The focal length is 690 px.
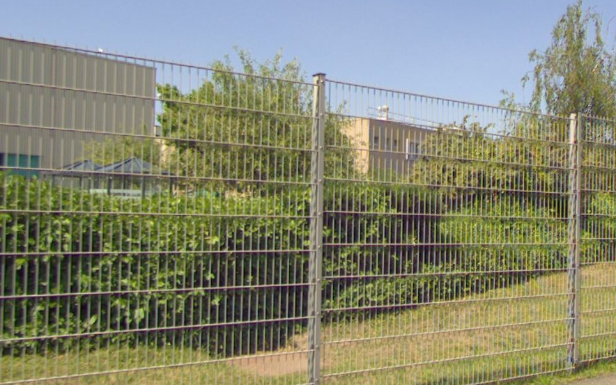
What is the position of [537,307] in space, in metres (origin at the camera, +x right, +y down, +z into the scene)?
(2.70, 1.30, 7.90)

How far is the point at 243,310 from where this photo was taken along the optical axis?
666cm

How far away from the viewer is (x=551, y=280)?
9366mm

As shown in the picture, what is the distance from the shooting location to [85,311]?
5916mm

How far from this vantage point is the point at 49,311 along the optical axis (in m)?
5.71

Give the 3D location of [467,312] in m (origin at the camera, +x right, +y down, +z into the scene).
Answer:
(1.76, 1.27, 7.43)

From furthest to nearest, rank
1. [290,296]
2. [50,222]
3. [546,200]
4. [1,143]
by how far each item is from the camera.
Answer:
1. [1,143]
2. [546,200]
3. [290,296]
4. [50,222]

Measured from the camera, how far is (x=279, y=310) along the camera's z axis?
673 centimetres

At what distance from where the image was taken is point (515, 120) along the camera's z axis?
2435 cm

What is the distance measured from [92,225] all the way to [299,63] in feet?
28.4

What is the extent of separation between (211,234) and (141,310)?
0.95 meters

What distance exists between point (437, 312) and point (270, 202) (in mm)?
2131

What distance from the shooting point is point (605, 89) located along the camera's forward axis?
21276mm

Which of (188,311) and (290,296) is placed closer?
(188,311)

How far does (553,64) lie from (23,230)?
745 inches

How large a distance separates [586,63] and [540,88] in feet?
12.1

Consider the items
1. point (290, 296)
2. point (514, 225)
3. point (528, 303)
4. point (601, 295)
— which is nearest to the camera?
point (290, 296)

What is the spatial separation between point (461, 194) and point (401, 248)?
4843mm

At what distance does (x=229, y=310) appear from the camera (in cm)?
648

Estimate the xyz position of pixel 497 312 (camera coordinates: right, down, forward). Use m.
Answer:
(2.12, 1.30, 7.57)

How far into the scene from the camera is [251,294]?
21.8ft

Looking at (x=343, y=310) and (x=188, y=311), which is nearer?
(x=188, y=311)
